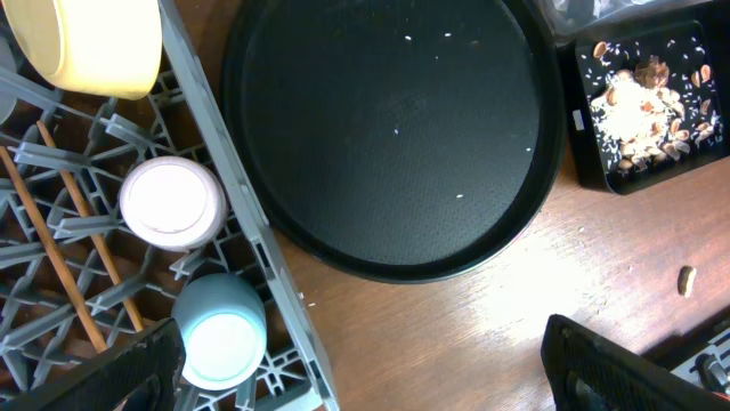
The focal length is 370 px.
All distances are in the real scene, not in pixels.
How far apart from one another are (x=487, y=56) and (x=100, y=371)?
433 millimetres

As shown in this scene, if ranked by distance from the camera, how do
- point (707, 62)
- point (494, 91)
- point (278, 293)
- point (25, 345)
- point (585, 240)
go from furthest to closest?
1. point (707, 62)
2. point (585, 240)
3. point (494, 91)
4. point (25, 345)
5. point (278, 293)

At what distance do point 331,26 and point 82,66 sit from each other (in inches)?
8.58

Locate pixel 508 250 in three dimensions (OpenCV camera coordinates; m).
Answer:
(0.162, 0.050, 0.420)

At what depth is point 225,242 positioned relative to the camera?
331 mm

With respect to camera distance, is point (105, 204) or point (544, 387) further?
point (544, 387)

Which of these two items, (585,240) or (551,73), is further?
(585,240)

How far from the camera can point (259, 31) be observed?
34.3cm

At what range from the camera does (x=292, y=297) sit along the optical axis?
0.29 m

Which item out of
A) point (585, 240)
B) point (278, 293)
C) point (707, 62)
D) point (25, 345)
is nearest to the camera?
point (278, 293)

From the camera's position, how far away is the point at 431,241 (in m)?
0.39

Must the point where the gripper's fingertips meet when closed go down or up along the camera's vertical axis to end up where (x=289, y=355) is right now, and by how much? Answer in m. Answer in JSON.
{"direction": "down", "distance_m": 0.105}

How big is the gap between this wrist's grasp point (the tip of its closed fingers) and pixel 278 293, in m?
0.17

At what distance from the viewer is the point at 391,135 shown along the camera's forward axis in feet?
1.25

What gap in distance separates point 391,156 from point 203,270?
208 millimetres

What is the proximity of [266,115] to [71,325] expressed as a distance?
0.24m

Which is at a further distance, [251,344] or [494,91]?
[494,91]

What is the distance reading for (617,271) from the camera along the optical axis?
461 millimetres

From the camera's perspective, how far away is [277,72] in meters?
0.35

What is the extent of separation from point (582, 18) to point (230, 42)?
36.8cm

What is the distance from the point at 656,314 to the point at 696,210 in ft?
0.50

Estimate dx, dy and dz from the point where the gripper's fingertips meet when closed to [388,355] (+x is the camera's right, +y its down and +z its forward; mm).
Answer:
(25, 122, 291)

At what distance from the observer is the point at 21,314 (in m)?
0.30

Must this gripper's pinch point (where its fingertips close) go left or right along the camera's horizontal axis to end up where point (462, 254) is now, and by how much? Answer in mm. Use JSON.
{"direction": "right", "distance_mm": 105}

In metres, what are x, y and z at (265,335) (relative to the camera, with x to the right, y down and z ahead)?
(-0.070, 0.090, 0.258)

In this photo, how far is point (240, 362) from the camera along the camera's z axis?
0.25 metres

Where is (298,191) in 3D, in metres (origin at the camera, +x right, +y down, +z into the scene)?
(-0.065, -0.014, 0.357)
